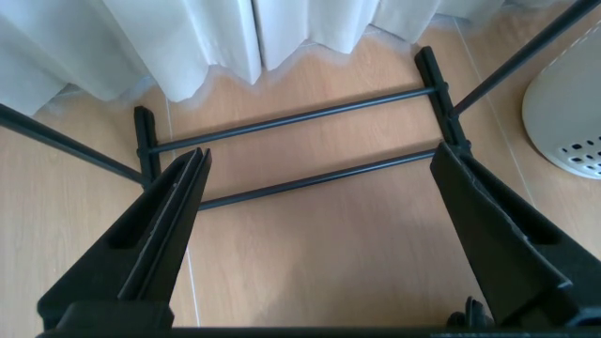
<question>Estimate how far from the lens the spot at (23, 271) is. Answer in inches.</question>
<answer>roughly 27.4 in</answer>
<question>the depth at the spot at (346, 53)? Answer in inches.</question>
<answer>roughly 31.8 in</answer>
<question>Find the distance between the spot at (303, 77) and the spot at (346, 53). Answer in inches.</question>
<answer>roughly 5.0 in</answer>
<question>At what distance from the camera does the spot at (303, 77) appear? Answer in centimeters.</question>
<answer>roughly 83.3 cm</answer>
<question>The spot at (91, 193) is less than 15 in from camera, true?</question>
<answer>nope</answer>
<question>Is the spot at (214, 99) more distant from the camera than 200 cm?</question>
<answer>nope</answer>
